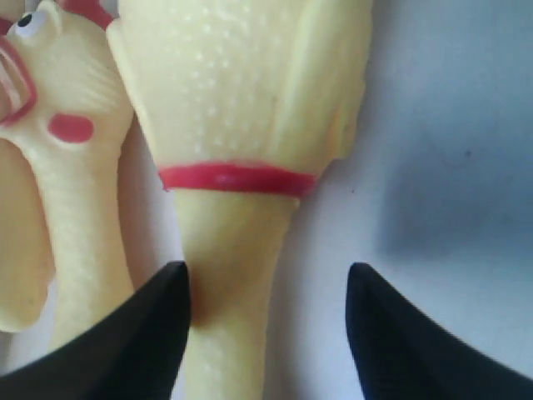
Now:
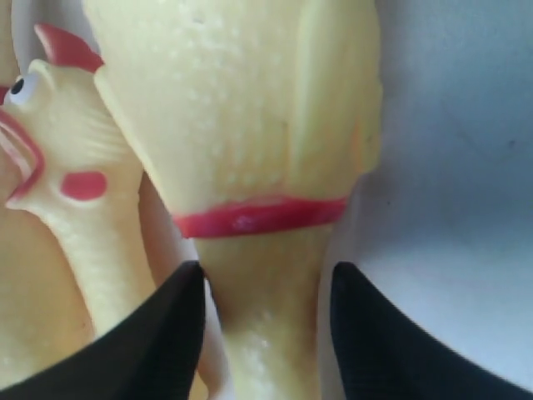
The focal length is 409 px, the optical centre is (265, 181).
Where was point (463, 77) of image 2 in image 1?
[435, 91]
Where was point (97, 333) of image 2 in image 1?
[57, 274]
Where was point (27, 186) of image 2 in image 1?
[14, 118]
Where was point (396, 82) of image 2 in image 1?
[378, 86]
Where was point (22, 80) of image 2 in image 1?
[29, 16]
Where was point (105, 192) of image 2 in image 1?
[90, 139]
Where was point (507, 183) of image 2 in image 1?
[456, 189]
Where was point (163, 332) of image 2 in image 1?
on the gripper
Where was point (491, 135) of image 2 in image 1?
[450, 145]
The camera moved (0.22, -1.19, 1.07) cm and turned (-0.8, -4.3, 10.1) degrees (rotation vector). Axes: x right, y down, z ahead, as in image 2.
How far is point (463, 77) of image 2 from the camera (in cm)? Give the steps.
Match in image 1: (435, 91)
Lens distortion: small
Without the rotation = (435, 91) rotated by (0.8, 4.3, -10.1) degrees = (453, 50)
Shift in y = 50 − 77 = -27 px
Pixels from centre = 50 − 181 = -131 px
Depth = (focal length × move down − pixels from centre × move ahead) / shift = (409 × (-1.19) − (-131) × 1.07) / (-27) = (-486.71 − (-140.17)) / (-27) = -346.54 / (-27) = 12.8 cm
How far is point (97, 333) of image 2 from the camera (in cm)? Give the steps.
Match in image 1: (57, 274)
Lens distortion: small
Without the rotation = (57, 274) rotated by (0.8, 4.3, -10.1) degrees = (113, 296)
Shift in y = 296 − 333 = -37 px
Pixels from centre = 296 − 181 = 115 px
Depth = (focal length × move down − pixels from centre × move ahead) / shift = (409 × (-1.19) − 115 × 1.07) / (-37) = (-486.71 − 123.05) / (-37) = -609.76 / (-37) = 16.5 cm
